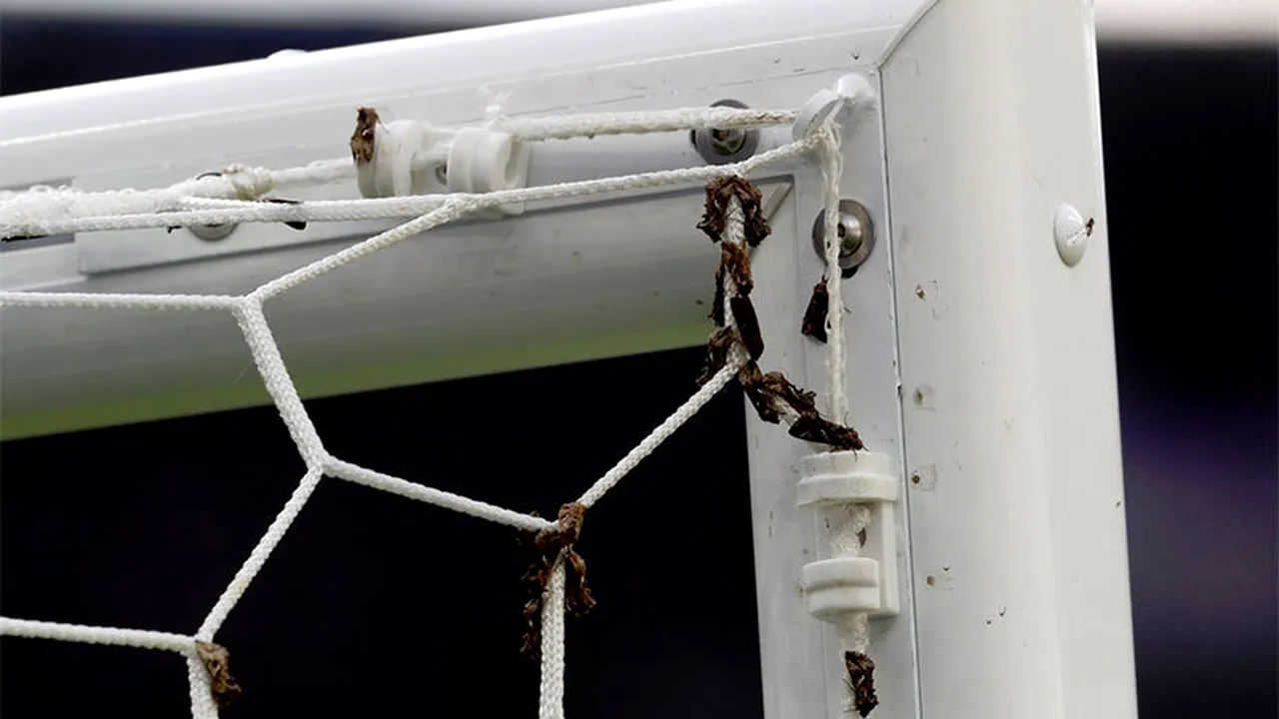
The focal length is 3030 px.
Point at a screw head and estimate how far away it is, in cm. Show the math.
Position in the image: (848, 236)
Edges: (845, 277), (848, 200)
Apparent size = sqrt((848 - 845)^2 + (277 - 200)^2) = 77 px
Actual size ≈ 2.2 cm
Distance = focal length * actual size / apparent size = 3030 * 2.2 / 77 = 86.6 cm
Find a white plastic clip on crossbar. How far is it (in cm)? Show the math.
Position in the image: (443, 162)
Edges: (361, 164), (528, 164)
Apparent size = 528 - 361 = 167 px
Actual size ≈ 5.2 cm
Distance = focal length * actual size / apparent size = 3030 * 5.2 / 167 = 94.3 cm
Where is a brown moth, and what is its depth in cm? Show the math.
Position in the image: (825, 432)
Edges: (791, 423), (864, 445)
Apparent size = sqrt((864 - 791)^2 + (445 - 423)^2) = 76 px
Actual size ≈ 2.2 cm
Distance = focal length * actual size / apparent size = 3030 * 2.2 / 76 = 87.7 cm
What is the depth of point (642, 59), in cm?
94.4
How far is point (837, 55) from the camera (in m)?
0.908
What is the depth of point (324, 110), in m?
0.985
